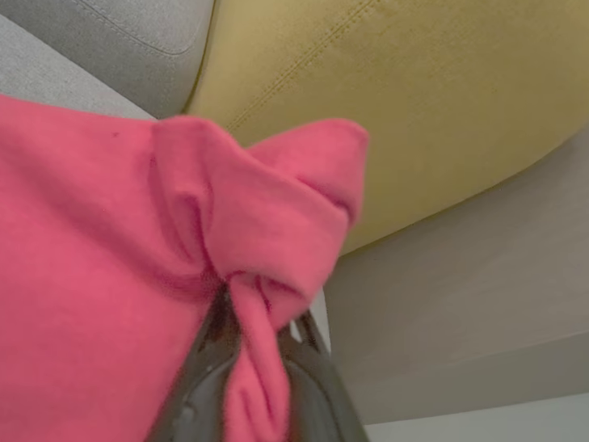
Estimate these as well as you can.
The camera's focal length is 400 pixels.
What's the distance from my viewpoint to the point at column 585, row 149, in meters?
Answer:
Close to 0.458 m.
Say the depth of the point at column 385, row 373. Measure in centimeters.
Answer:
Somewhere near 48.8 cm.
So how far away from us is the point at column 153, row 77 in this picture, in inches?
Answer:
I'd estimate 17.3 in.
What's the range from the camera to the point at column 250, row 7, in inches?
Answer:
The point at column 250, row 7 sits about 18.2 in away.
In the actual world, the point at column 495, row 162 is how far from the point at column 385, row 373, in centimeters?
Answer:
Close to 27.1 cm.
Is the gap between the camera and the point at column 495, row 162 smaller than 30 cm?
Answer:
Nope.
